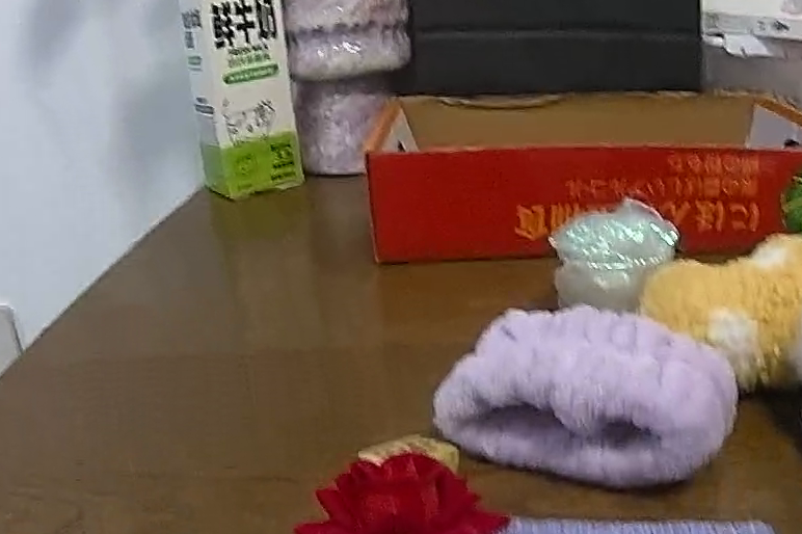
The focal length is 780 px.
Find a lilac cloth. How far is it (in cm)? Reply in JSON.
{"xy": [592, 395], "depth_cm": 24.3}
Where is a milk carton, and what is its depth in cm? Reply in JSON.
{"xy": [229, 1], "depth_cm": 57.8}
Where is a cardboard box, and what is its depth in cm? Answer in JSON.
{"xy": [465, 175], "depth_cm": 44.9}
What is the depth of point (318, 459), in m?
0.297
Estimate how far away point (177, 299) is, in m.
0.451
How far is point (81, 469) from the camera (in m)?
0.295
